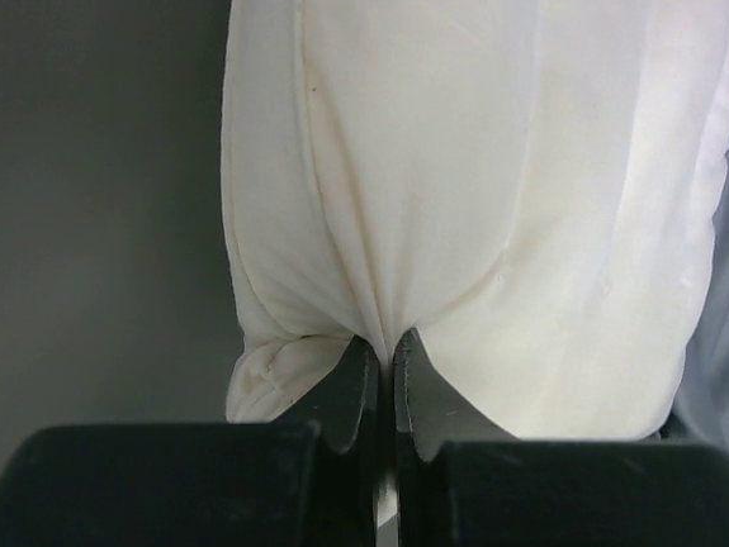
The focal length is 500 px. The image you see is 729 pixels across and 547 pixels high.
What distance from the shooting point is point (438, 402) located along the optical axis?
3.45 inches

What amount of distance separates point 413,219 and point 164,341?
0.499ft

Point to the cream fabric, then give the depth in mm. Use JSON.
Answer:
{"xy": [479, 185], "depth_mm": 177}

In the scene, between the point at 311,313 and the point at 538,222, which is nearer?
the point at 311,313

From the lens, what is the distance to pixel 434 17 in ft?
0.545

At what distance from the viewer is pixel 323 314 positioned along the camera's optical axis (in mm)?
146

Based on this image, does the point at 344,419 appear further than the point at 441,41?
No

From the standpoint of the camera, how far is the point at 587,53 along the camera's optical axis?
20.5 cm

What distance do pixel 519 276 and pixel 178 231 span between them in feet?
0.514

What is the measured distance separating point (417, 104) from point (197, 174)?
0.121 m

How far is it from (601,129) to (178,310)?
0.700ft

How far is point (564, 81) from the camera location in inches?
7.91

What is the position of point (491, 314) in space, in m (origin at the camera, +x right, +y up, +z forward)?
(0.047, -0.015, 0.180)

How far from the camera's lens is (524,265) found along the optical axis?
0.624ft

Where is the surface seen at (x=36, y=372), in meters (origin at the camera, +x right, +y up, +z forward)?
(-0.149, -0.045, 0.229)

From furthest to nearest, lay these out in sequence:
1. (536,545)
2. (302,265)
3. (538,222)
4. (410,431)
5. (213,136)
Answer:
(213,136) > (538,222) > (302,265) > (410,431) > (536,545)

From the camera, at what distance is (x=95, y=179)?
0.222 m

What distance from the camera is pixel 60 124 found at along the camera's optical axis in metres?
0.215
